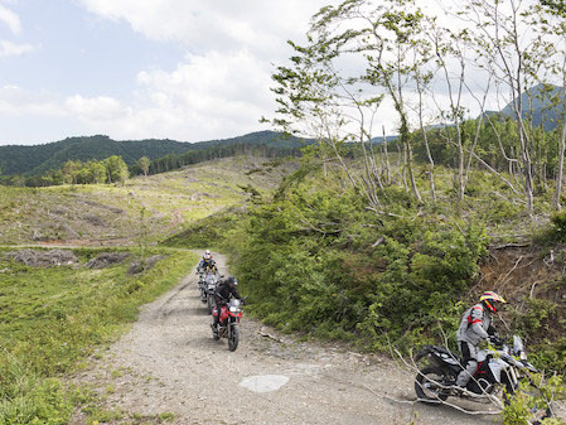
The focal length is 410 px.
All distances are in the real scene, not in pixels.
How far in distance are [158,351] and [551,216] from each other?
32.8 feet

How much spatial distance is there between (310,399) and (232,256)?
2439 cm

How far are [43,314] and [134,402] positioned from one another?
19223mm

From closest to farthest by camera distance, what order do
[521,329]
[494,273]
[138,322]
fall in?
[521,329]
[494,273]
[138,322]

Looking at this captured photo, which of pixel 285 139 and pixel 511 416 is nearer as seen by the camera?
pixel 511 416

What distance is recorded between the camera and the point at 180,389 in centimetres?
782

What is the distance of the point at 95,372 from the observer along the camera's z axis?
9.10 meters

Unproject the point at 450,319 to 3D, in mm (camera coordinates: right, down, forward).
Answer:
(3613, 2308, 8640)

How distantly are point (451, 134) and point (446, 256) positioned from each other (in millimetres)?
6732

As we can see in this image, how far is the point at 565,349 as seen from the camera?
23.9 feet

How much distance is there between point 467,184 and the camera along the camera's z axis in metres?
16.2

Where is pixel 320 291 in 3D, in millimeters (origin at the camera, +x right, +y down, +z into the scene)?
(1116, 2321, 11852)

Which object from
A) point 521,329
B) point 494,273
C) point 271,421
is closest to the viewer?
point 271,421

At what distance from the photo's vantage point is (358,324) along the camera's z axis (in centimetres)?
995

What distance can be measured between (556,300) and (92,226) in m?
68.2

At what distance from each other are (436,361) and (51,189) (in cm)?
8610

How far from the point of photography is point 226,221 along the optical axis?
4952 cm

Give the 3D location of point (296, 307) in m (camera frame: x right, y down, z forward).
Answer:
(0.45, 2.99, 12.83)

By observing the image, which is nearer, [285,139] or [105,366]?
[105,366]

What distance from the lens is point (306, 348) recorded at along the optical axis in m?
10.3

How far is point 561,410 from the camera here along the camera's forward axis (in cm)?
600

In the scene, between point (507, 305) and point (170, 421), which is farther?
point (507, 305)

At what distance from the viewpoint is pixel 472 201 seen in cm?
1285
